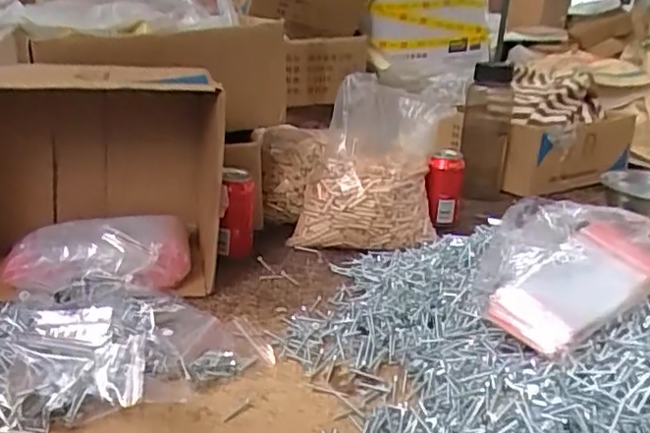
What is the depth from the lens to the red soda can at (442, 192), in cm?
95.8
